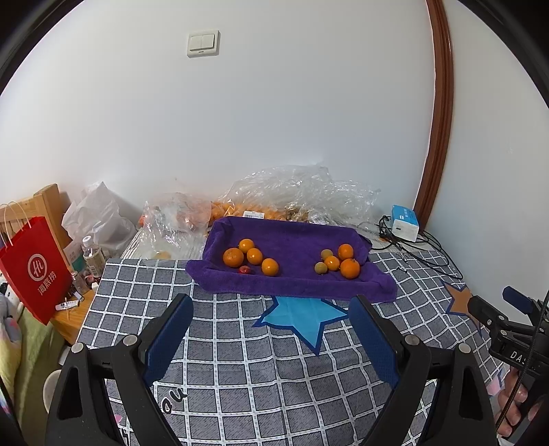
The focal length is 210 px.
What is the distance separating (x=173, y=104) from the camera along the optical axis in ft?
1.52

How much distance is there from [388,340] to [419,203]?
813 mm

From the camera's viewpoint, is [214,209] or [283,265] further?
[214,209]

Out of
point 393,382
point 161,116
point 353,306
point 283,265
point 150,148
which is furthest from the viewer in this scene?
point 150,148

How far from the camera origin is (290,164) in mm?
598

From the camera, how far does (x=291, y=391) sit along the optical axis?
219mm

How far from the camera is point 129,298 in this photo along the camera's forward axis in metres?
0.32

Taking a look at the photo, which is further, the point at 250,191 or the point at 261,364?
the point at 250,191

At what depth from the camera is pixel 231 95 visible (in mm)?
475

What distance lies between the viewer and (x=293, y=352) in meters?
0.27

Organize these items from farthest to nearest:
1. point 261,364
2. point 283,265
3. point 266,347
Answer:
point 283,265
point 266,347
point 261,364

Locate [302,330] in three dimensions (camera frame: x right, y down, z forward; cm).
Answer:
(4.8, 14.6, 30.9)

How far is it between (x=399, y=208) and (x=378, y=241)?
188 mm

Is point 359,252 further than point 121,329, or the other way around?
point 359,252

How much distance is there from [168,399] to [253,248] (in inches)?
12.67

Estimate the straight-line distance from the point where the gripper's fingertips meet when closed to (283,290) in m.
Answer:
0.24

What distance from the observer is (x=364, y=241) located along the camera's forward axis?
0.51 m

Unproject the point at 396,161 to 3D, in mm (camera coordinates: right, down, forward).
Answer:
(433, -267, 604)

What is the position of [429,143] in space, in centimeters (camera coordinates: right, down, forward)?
(58.5, -35.0, 56.0)

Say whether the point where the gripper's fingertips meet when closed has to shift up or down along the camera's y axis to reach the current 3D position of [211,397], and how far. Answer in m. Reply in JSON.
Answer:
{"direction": "down", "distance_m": 0.165}

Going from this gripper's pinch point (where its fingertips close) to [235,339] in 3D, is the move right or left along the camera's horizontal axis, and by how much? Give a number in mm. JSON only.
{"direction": "left", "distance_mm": 53}

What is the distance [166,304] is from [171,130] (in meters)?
0.48

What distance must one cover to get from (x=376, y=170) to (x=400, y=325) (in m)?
0.51

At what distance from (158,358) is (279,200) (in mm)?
554

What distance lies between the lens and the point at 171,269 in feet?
1.27

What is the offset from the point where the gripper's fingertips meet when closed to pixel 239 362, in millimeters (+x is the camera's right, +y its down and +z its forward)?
(-44, 136, 124)

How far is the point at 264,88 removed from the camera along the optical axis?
18.61 inches
